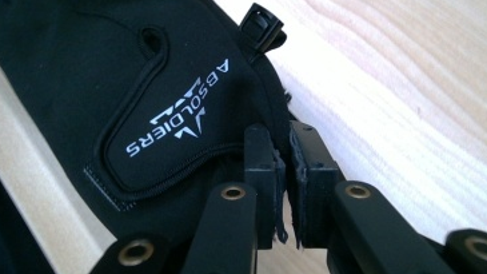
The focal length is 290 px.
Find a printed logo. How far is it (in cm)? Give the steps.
Pixel: (176, 122)
Endpoints: (175, 103), (200, 132)
Size in pixels = sqrt((200 - 175)**2 + (132 - 103)**2) = 38 px
Actual size ~ 1.2 cm
Distance from the camera = focal length * actual size / size in pixels = 290 * 1.2 / 38 = 9.2 cm
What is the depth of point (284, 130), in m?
0.091
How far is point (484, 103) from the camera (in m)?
0.184
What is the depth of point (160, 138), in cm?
9.0
